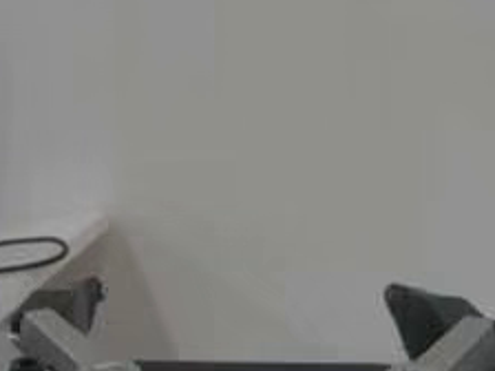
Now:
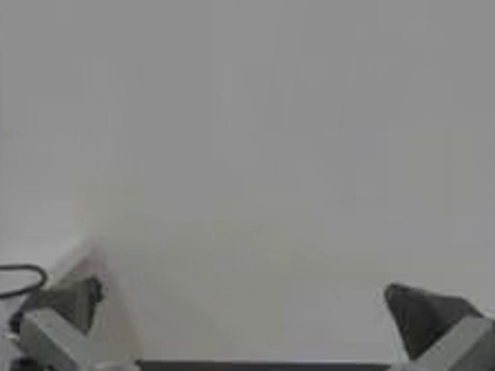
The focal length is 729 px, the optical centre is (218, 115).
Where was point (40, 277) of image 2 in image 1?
[62, 248]
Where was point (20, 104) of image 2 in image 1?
[37, 80]
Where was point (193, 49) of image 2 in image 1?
[209, 22]
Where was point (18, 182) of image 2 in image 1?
[36, 157]
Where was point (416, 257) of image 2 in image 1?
[435, 227]
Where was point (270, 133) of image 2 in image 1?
[287, 105]
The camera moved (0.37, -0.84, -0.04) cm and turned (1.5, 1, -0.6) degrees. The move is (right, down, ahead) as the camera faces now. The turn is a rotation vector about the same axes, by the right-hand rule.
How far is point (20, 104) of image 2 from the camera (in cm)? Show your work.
In image 1: (37, 80)
Lens distortion: small
With the camera's turn undone = (37, 80) rotated by (-1.5, -1, 0.6) degrees = (24, 97)
Shift in y = 97 − 104 = -7 px, too small to triangulate
Depth ≈ 75.0 cm
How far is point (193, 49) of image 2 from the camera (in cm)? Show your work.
In image 1: (209, 22)
Lens distortion: small
With the camera's turn undone = (209, 22) rotated by (-1.5, -1, 0.6) degrees = (197, 41)
Shift in y = 41 − 49 = -8 px, too small to triangulate
Depth ≈ 71.2 cm
